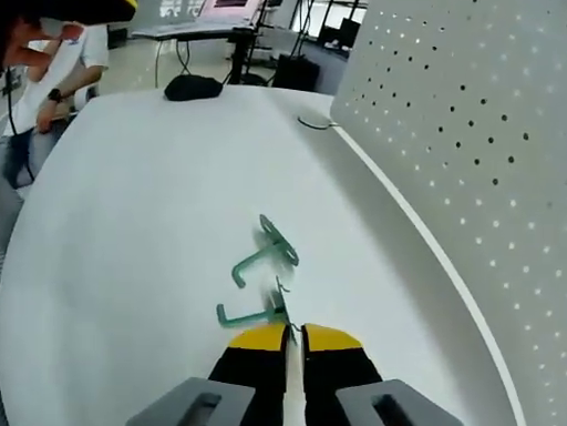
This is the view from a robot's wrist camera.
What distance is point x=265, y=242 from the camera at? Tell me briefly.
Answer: The range from the camera to point x=265, y=242 is 6.9 in.
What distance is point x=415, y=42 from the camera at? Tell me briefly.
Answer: The range from the camera to point x=415, y=42 is 7.1 in.
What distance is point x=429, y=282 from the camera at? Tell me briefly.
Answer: The range from the camera to point x=429, y=282 is 7.1 in.
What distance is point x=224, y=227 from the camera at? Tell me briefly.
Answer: The range from the camera to point x=224, y=227 is 6.9 in.
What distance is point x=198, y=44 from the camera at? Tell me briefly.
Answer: The range from the camera to point x=198, y=44 is 125.3 in.
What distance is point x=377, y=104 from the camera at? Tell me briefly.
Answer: The range from the camera to point x=377, y=104 is 10.3 in.
